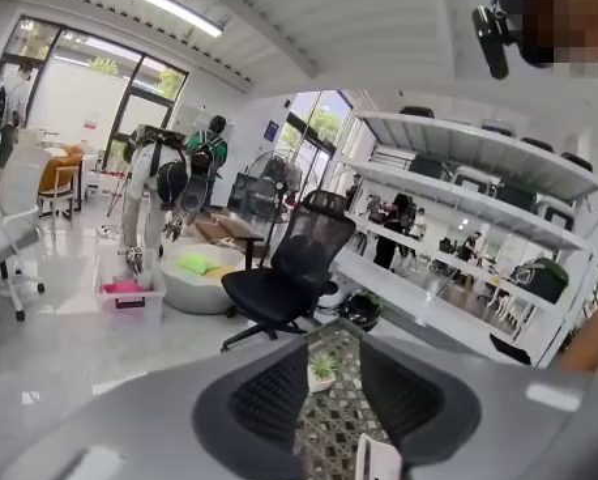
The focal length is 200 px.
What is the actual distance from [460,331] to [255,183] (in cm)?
354.3

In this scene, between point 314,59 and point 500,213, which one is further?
point 314,59

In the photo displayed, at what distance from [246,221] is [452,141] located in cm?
348.3

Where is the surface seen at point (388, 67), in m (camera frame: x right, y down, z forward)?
(0.938, -2.012, 1.673)

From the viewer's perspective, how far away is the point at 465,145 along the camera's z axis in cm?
105.6

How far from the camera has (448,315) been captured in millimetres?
1119

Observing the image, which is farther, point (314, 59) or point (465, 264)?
point (314, 59)

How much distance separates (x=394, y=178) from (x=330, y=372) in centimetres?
136.5

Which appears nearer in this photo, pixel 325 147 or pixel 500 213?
pixel 500 213

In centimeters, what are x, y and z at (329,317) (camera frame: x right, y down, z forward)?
(24.5, 65.1, 157.1)

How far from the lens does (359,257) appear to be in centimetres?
191.7

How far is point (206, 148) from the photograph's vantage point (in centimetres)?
225.9

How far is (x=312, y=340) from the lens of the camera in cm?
58.9

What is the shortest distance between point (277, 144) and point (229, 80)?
194.9 cm

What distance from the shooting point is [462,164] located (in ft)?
4.40

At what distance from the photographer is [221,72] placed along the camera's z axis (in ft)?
10.14

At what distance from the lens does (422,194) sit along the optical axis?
4.968 ft

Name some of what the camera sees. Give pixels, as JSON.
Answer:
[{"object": "calculator", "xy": [377, 468]}]
